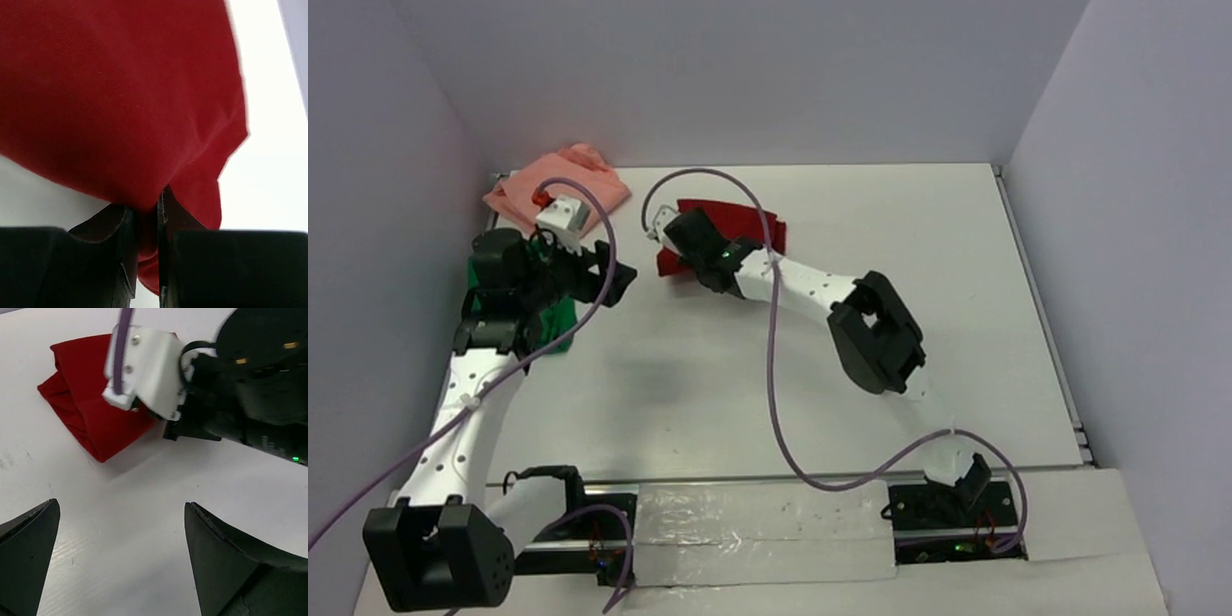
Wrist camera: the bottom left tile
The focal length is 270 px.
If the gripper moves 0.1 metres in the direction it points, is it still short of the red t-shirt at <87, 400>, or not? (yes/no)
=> Yes.
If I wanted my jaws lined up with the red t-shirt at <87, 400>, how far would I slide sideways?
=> Should be 0.054 metres left.
